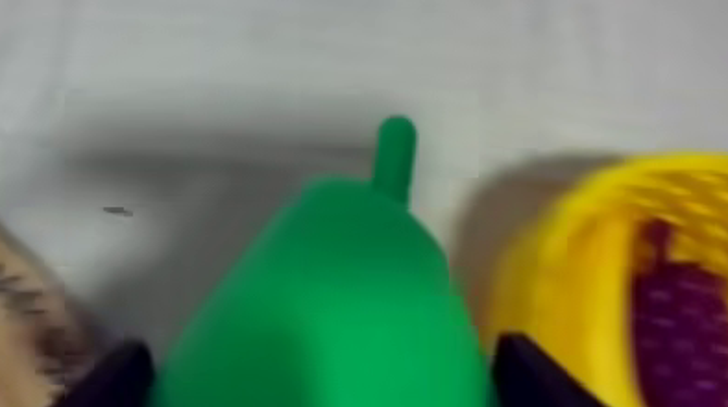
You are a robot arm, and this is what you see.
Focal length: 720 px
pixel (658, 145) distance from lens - 0.375 meters.
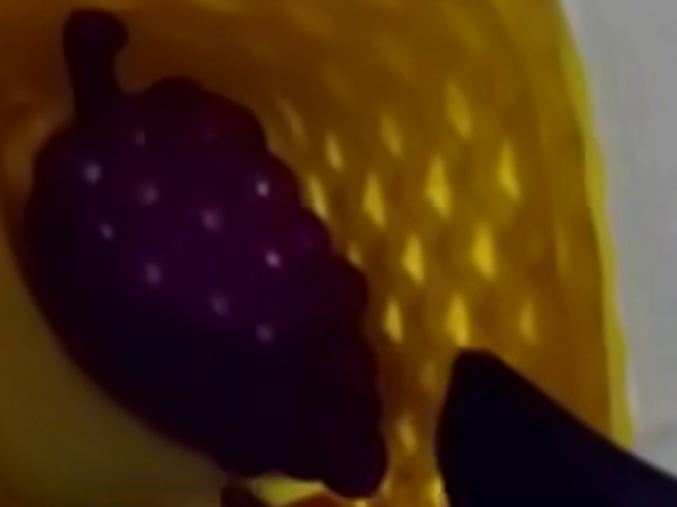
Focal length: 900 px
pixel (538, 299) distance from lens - 0.176 meters.
